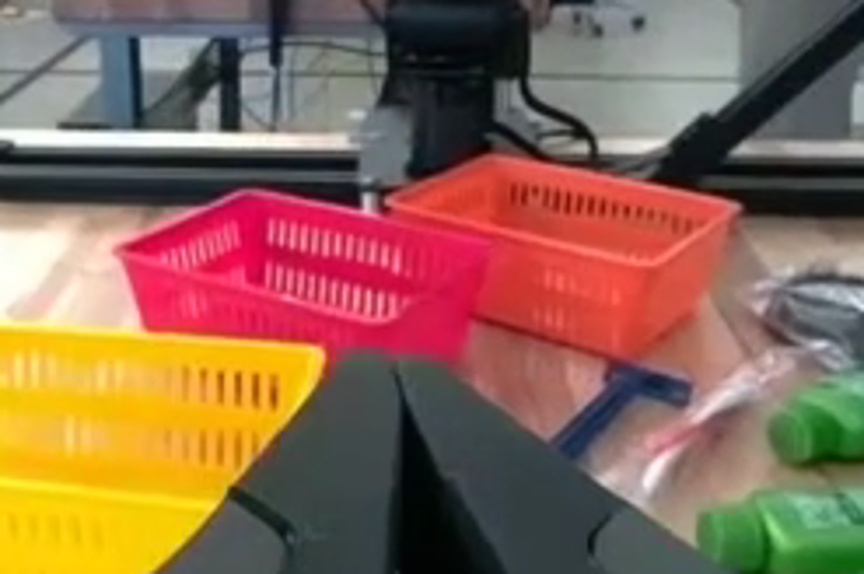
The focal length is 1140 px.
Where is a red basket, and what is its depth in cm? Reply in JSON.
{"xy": [285, 253], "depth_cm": 59.9}
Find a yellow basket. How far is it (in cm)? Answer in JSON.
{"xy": [50, 453], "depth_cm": 45.3}
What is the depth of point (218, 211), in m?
0.588
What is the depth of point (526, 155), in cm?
74.1
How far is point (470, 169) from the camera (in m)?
0.639
